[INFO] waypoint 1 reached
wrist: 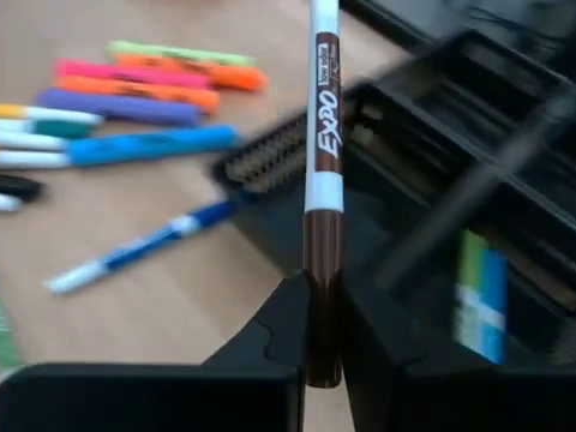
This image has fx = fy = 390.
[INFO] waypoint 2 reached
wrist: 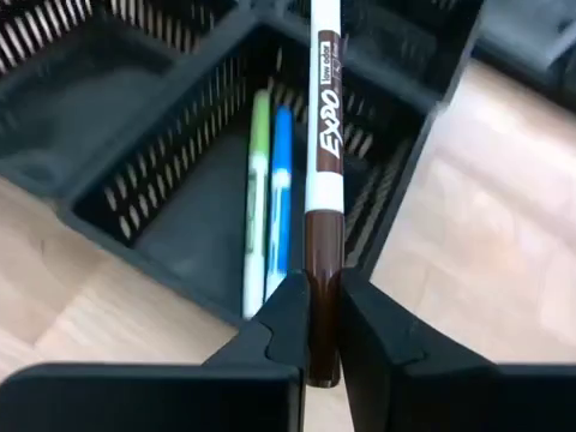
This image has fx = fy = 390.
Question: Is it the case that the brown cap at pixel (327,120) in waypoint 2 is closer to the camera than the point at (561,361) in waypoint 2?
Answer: yes

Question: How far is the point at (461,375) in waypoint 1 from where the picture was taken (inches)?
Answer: I'd estimate 1.7 inches.

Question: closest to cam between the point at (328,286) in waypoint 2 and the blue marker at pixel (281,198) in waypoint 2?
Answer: Going with the point at (328,286) in waypoint 2.

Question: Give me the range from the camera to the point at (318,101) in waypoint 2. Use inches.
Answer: About 4.8 inches from the camera.

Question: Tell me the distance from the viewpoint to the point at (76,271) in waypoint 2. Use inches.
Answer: The point at (76,271) in waypoint 2 sits about 7.3 inches away.

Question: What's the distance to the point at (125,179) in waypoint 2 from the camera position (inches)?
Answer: 6.6 inches from the camera.

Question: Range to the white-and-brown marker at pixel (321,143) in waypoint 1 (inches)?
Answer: The white-and-brown marker at pixel (321,143) in waypoint 1 sits about 4.5 inches away.

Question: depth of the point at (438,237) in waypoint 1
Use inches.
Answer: Estimated at 9.1 inches.

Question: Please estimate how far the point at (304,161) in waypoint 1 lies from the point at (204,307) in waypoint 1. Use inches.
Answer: Around 5.1 inches, point to point.

